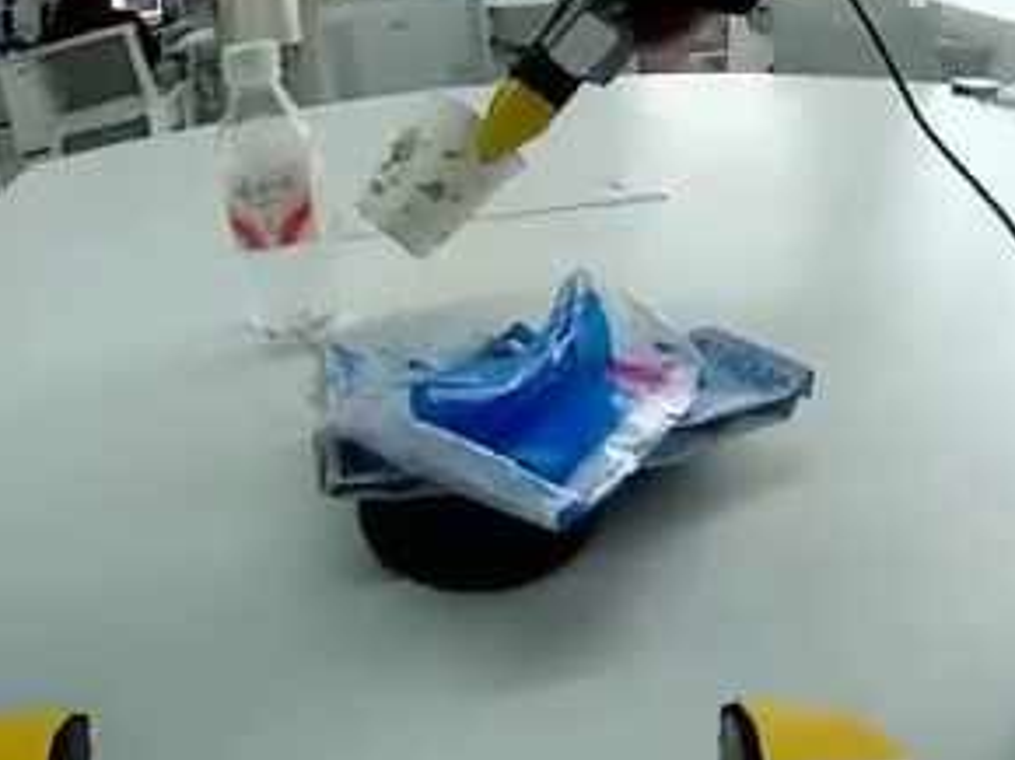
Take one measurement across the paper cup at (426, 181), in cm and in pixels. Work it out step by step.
Physical size ≈ 7.7 cm
Endpoints: (379, 229), (478, 130)
Size in the image = √((478 − 379)² + (229 − 130)²) = 140 px
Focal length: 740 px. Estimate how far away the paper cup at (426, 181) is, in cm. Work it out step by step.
Distance = focal length × physical size / size in the image = 740 × 7.7 / 140 = 40.7 cm
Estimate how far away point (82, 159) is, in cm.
100.9
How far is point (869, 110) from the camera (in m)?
0.927
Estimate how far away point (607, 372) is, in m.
0.298
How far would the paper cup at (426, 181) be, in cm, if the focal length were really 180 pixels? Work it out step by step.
Distance = focal length × physical size / size in the image = 180 × 7.7 / 140 = 9.9 cm
